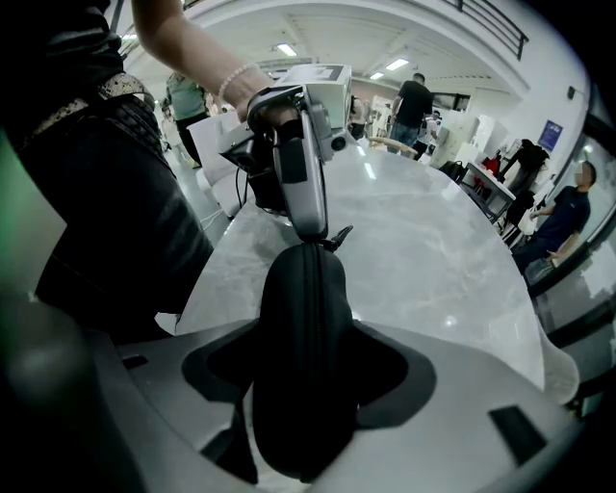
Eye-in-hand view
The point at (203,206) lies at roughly 142.0 cm from the camera.
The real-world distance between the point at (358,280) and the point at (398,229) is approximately 11.9 cm.
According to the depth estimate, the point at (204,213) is 135.9 cm from the camera.
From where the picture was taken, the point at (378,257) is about 16.9 cm away.
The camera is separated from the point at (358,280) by 15.1 cm.
